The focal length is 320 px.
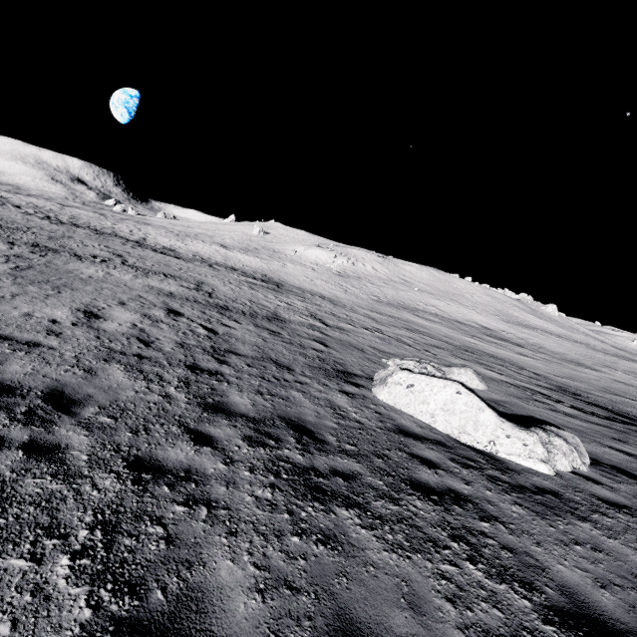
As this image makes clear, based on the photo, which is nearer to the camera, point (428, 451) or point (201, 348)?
point (428, 451)

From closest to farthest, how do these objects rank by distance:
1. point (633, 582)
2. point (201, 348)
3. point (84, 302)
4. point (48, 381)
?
1. point (633, 582)
2. point (48, 381)
3. point (201, 348)
4. point (84, 302)

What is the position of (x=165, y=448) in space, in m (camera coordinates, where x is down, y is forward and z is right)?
(1.87, 4.60, -2.20)

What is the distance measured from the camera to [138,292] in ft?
47.6

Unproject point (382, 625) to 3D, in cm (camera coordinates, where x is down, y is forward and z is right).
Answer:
(267, 278, 56)

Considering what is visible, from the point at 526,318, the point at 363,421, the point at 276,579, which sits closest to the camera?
the point at 276,579

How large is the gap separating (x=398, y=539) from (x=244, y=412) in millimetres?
3618

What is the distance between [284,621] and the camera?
8.61 ft

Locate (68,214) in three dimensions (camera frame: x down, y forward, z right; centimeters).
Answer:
(-1443, 4430, -3480)

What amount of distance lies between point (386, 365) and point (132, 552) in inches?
455

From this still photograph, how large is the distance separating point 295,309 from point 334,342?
6580 mm

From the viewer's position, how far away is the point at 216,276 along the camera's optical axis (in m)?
26.0

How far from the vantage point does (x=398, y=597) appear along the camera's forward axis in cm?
309

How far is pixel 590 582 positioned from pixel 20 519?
6288 mm

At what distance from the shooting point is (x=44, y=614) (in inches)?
90.5

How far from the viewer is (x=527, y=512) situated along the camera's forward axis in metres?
5.11

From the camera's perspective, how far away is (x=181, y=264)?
89.8 ft

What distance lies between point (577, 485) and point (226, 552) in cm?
718

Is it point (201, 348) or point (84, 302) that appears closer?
point (201, 348)

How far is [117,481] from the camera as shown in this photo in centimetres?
372

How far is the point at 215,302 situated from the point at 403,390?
11388 mm

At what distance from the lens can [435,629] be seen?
2858 millimetres

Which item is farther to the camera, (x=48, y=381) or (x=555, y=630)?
(x=48, y=381)
